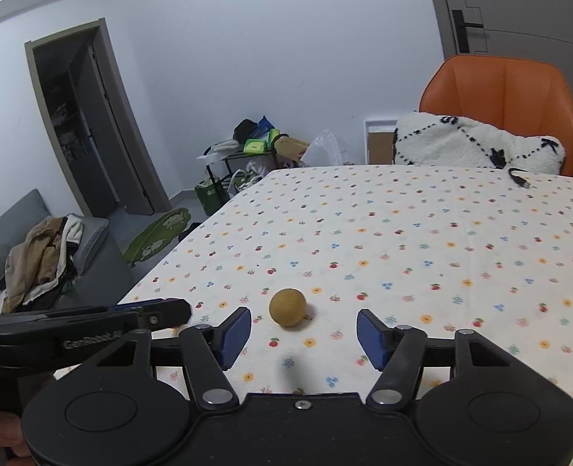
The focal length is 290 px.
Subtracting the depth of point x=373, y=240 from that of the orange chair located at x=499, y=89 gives 29.3 cm.
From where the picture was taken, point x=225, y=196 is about 219.7 cm away.
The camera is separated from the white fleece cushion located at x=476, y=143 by 55.6 cm.
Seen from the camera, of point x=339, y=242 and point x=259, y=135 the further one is point x=259, y=135.
